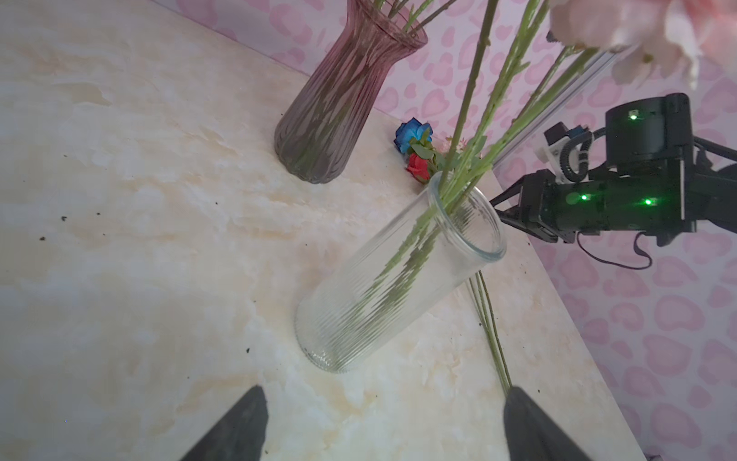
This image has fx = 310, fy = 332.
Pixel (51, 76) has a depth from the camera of 310 millimetres.
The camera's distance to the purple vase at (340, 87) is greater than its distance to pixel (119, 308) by 103 millimetres.
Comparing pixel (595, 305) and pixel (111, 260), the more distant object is pixel (595, 305).
